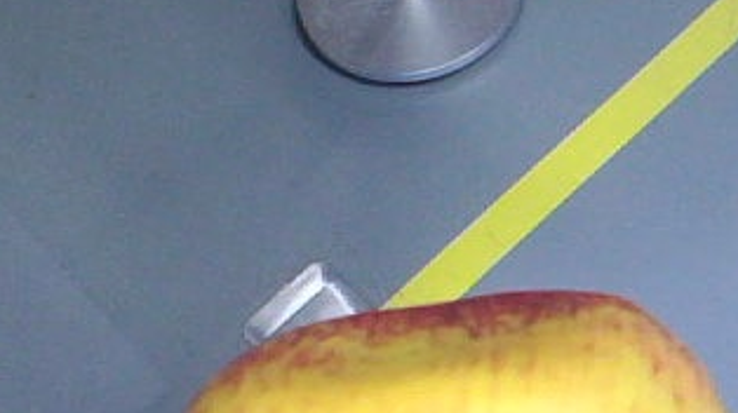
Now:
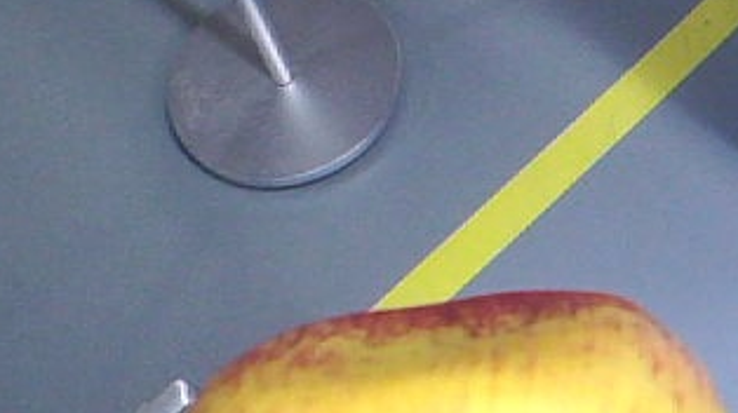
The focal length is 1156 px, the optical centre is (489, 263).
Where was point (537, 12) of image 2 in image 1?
out of view
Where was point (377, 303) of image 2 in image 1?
[506, 191]
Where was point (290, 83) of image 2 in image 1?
out of view
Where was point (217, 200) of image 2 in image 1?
[345, 96]
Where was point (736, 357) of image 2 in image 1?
out of view
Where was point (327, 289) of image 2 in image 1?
[457, 178]
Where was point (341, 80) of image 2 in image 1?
out of view
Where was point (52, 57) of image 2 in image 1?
out of view
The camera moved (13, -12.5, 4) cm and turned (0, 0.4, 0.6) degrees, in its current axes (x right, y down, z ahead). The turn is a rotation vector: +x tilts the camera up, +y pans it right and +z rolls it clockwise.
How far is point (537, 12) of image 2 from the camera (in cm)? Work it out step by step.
Same point in image 1: out of view, so can't triangulate
Depth by eye ≈ 139.1 cm
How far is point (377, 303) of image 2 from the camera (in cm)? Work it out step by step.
Same point in image 1: (506, 191)
Lens distortion: small
Without the rotation = (506, 191) rotated by (0, -0.4, -0.6) degrees = (497, 191)
Disparity in x = 497 - 377 = 120 px
Pixels from centre = 497 - 489 = 8 px
Depth = (focal length · move right - pixels from centre · move ahead) / disparity = (1156 · 13 - 8 · 4) / 120 = (15028 - 32) / 120 = 14996 / 120 = 125.0 cm
